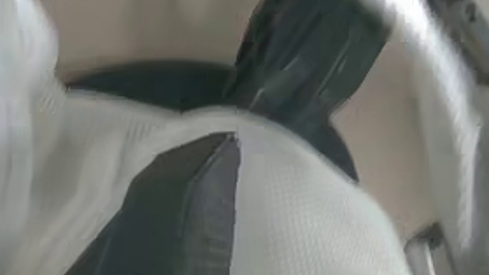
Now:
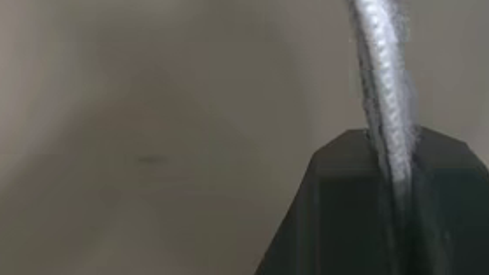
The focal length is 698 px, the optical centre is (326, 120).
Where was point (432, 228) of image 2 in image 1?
on the gripper
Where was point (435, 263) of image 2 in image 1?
on the gripper
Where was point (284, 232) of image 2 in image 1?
on the gripper
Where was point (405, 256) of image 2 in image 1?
on the gripper
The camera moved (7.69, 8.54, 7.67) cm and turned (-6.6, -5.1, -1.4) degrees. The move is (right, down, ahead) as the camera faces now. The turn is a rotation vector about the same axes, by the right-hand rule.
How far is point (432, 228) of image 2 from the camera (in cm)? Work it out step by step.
Same point in image 1: it moves with the camera, so can't triangulate
Depth ≈ 7.0 cm
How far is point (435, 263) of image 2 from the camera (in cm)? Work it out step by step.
Same point in image 1: it moves with the camera, so can't triangulate
Depth ≈ 6.7 cm
